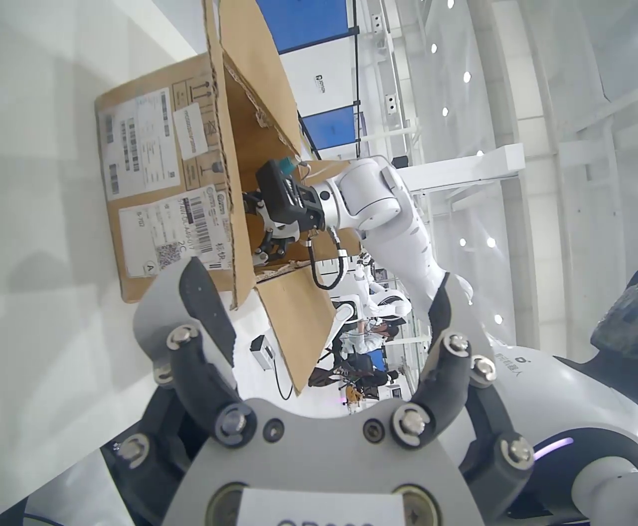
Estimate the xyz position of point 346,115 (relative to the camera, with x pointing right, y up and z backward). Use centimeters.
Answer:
(32.6, 235.3, -372.7)

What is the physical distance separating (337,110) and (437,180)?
246.4 cm

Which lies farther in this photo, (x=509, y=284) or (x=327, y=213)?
(x=509, y=284)

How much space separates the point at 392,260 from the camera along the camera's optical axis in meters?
0.426

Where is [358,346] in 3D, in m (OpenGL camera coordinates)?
(0.407, -1.018, -2.895)

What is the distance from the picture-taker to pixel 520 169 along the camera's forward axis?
390.5cm

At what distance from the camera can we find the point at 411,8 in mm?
4966

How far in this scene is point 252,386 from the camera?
1.663 metres

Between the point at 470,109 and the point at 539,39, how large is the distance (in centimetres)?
149.0

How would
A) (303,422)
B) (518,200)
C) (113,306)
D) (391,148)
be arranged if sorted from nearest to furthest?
(303,422)
(113,306)
(518,200)
(391,148)

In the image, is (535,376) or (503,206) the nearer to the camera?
(535,376)

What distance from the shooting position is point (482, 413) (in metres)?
0.072

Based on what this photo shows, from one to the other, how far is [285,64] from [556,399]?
3.690 m

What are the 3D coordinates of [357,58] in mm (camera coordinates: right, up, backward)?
(383, 2522, -2822)

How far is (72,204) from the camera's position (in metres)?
0.215

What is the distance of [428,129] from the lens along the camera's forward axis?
5.546 metres

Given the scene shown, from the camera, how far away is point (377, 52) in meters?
4.861

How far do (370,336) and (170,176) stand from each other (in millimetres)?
2967

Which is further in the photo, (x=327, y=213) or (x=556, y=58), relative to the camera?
(x=556, y=58)

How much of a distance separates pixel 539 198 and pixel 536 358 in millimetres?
5051

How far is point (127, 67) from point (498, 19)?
579.2 cm

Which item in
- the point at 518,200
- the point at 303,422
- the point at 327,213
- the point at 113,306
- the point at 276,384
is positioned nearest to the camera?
the point at 303,422

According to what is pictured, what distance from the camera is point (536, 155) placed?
150.95 inches
